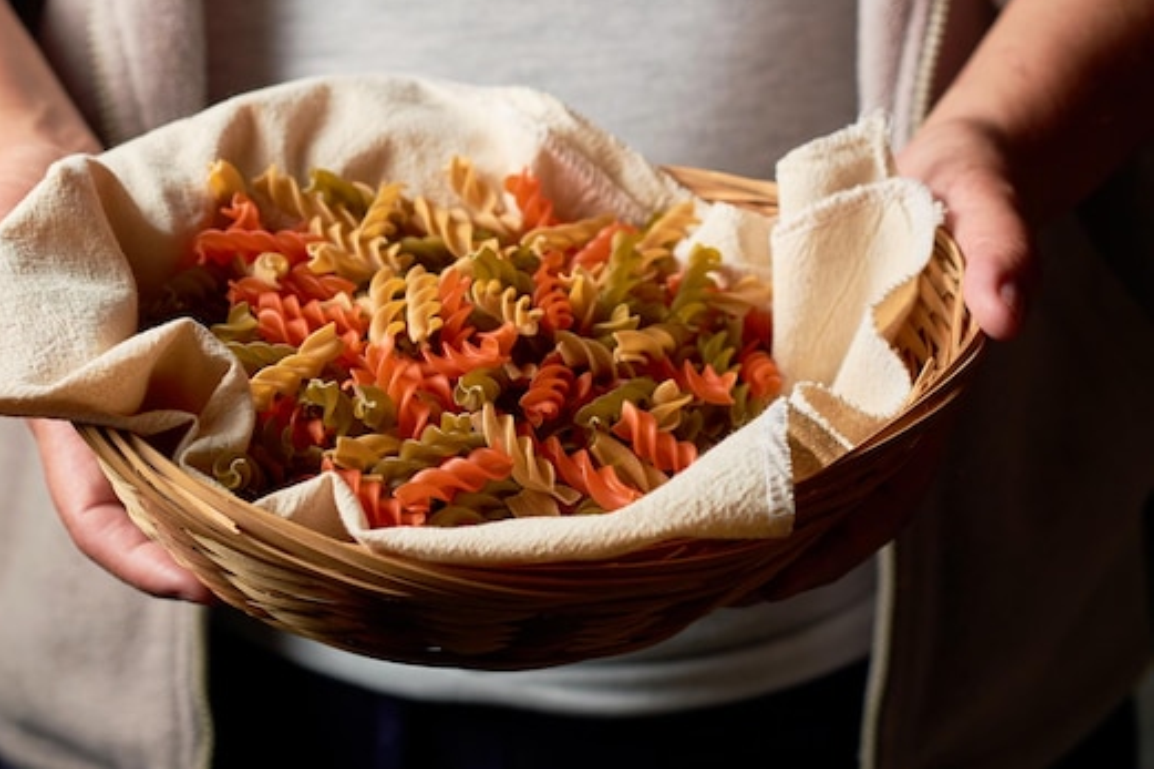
The segment joining pixel (187, 247) and the wicker basket at (579, 588) has a length of 21.6cm.
For pixel (362, 395) versus pixel (696, 52), the deeper object is pixel (696, 52).
Of pixel (187, 247) and the wicker basket at (579, 588), the one nearer the lens is the wicker basket at (579, 588).
